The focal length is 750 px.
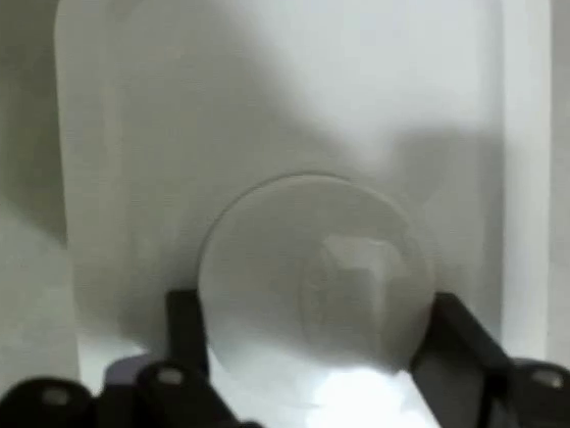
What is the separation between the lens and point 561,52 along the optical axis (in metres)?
0.351

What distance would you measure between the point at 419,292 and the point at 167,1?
8.7 cm

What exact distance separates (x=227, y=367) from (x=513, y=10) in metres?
0.102

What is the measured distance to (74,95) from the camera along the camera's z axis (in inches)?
6.36

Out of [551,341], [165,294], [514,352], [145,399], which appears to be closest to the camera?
[145,399]

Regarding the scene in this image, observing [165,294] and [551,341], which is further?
[551,341]

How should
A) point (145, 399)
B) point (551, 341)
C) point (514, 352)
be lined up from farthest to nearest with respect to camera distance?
point (551, 341)
point (514, 352)
point (145, 399)

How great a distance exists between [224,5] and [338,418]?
103 mm

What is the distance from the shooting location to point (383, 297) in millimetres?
175

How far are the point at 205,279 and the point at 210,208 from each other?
17mm

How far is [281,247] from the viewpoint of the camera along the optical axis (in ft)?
0.564

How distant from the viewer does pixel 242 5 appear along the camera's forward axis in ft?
0.557

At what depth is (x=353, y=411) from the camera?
0.189 m

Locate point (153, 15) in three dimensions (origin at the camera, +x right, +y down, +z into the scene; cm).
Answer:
(-2.9, -4.4, 16.5)

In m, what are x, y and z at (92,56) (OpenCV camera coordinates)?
(-0.042, -0.034, 0.160)

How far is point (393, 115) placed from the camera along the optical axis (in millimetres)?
182

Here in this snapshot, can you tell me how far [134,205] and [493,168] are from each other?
85 mm

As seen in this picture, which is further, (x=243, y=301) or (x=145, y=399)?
(x=243, y=301)

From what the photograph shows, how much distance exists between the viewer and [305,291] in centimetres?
17.3

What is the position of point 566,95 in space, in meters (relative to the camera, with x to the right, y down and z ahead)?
(0.122, -0.052, 0.353)

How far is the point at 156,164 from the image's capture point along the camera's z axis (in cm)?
17.1

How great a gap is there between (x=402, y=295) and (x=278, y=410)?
0.137 ft

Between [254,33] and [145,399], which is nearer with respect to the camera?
[145,399]
